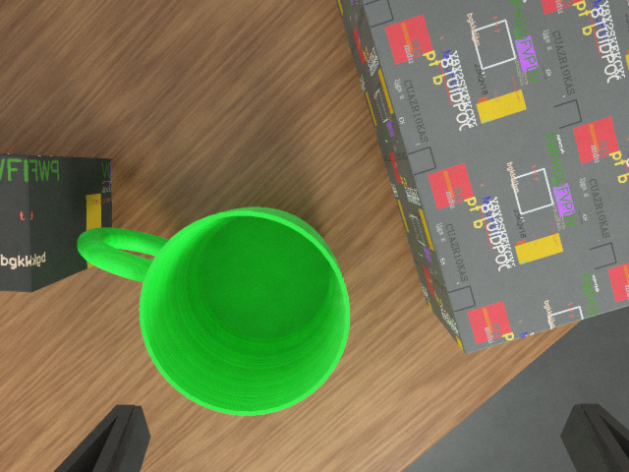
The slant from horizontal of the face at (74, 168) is 90 degrees.
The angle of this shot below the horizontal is 82 degrees.
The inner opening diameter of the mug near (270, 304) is 7.8 centimeters.
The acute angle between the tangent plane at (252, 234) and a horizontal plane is 0 degrees.
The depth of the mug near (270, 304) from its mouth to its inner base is 7.1 centimeters.
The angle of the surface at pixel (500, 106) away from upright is 90 degrees.
